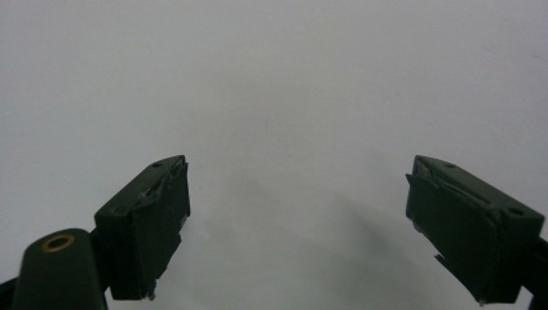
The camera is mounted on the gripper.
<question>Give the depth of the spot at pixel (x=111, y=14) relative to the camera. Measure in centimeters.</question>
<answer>Roughly 17.0 cm</answer>
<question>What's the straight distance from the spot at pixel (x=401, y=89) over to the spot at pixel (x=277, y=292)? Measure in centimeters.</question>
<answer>Roughly 12.2 cm</answer>
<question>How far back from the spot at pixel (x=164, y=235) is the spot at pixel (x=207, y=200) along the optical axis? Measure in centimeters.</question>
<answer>Roughly 4.5 cm</answer>
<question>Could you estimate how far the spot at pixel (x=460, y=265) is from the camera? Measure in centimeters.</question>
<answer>Roughly 7.2 cm</answer>
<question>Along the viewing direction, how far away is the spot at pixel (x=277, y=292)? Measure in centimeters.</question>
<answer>Roughly 10.8 cm</answer>
